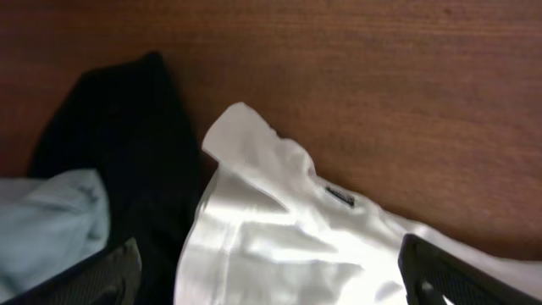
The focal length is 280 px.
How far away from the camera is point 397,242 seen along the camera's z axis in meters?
0.147

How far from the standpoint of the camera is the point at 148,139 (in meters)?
0.160

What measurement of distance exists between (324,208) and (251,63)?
3.94 inches

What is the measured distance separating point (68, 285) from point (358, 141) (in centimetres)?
14.6

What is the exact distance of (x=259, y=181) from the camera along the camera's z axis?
148mm

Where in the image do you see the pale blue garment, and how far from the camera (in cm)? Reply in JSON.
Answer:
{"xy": [51, 221], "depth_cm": 13.5}

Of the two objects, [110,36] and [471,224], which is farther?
[110,36]

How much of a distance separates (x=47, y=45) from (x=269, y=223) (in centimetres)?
20.0

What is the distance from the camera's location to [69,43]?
0.628 ft

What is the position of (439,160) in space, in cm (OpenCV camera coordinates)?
(9.7, 0.4, 15.8)

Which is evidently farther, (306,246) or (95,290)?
(306,246)

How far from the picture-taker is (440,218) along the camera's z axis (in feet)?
0.508

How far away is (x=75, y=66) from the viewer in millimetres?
189

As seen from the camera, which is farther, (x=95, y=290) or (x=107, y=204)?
(x=107, y=204)

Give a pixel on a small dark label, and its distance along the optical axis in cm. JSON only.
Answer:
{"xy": [339, 196], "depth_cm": 15.4}

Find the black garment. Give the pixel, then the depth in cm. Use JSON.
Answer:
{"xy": [119, 144], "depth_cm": 16.1}

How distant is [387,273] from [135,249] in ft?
0.411

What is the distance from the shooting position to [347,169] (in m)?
0.163

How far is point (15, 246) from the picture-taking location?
13.2 cm

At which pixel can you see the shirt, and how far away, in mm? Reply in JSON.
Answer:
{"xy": [279, 246], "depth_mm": 153}

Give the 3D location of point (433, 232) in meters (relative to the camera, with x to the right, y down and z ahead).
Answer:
(0.090, 0.044, 0.152)
